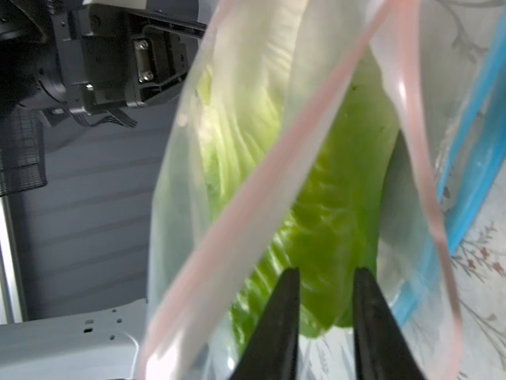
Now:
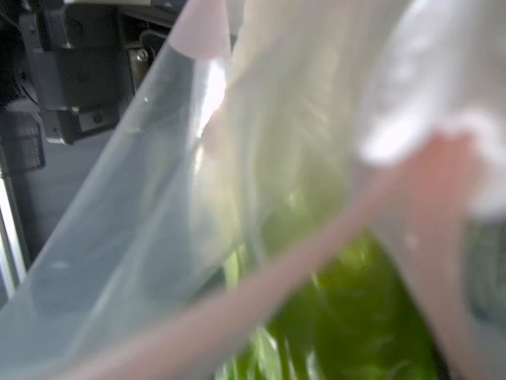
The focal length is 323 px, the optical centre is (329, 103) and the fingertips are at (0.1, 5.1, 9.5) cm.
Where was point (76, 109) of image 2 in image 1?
[92, 87]
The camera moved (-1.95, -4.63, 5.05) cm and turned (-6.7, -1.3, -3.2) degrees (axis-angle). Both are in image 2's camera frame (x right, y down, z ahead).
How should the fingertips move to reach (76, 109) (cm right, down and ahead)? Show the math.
Match in image 1: (92, 87)
Lens distortion: small
Without the rotation = (92, 87) rotated by (6.7, 1.3, 3.2) degrees = (102, 36)
Parallax in y = 36 - 109 = -73 px
Pixels from centre = 36 - 103 = -67 px
Depth = (focal length · move down - pixels from centre · move ahead) / parallax = (323 · (-4.63) - (-67) · 5.05) / (-73) = (-1495.49 - (-338.35)) / (-73) = -1157.14 / (-73) = 15.9 cm
Right of the camera = (x - centre x) · depth / focal length = (76 - 329) · 15.9 / 323 = -12.5 cm
Down from the camera = (y - centre y) · depth / focal length = (109 - 103) · 15.9 / 323 = 0.3 cm
From the fingertips = (right, down, depth) - fingertips = (-12.5, 0.3, 15.9) - (0.1, 5.1, 9.5) = (-12.6, -4.8, 6.4) cm
Is that point where the fingertips would close? no
